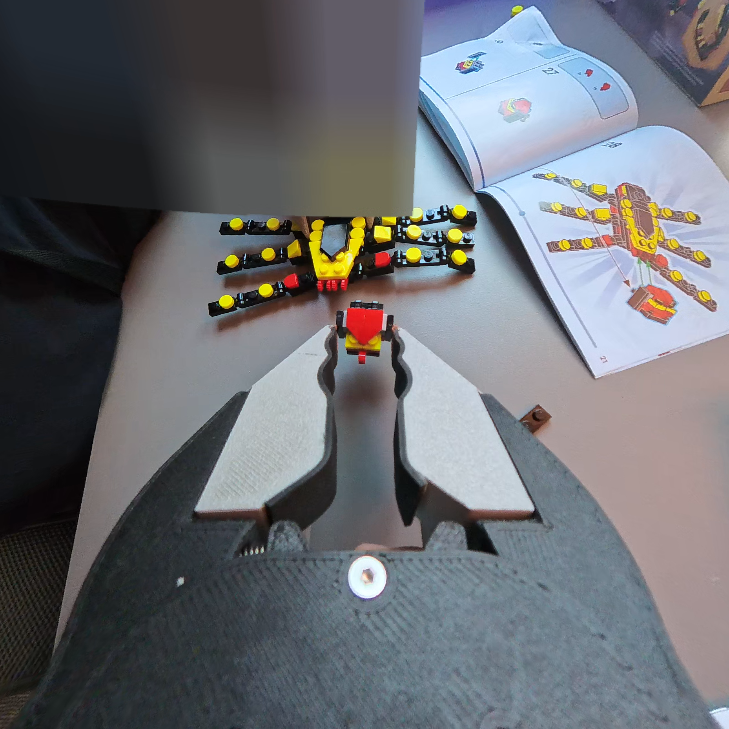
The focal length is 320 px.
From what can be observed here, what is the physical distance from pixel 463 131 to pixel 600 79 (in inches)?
3.41

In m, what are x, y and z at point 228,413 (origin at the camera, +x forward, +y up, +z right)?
(0.087, -0.013, -0.037)

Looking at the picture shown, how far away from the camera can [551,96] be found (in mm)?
191

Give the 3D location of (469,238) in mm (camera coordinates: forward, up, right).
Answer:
(177, 71, 59)

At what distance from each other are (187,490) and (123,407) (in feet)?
0.522

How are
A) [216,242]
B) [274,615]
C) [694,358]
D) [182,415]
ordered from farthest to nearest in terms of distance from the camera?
[216,242]
[182,415]
[694,358]
[274,615]

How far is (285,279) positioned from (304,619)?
0.538 ft

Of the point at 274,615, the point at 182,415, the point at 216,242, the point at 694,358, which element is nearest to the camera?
the point at 274,615

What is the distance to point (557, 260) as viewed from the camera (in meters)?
0.162

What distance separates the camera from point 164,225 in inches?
9.26

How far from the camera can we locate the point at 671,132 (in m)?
0.170

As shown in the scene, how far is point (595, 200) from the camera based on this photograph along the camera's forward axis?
0.542ft

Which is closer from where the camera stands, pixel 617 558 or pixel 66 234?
pixel 617 558

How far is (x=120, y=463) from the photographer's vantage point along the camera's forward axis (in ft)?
0.575

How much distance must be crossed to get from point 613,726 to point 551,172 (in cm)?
22.0

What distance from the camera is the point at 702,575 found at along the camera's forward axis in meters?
0.117

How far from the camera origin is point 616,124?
18.6 cm

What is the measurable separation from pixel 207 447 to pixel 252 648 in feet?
0.147

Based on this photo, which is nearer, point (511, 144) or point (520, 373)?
point (520, 373)

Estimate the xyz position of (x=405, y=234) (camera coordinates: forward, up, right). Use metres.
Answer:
(0.181, 0.076, 0.024)

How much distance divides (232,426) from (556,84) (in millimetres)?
268

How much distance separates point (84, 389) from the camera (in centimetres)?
19.2

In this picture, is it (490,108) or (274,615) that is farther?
(490,108)
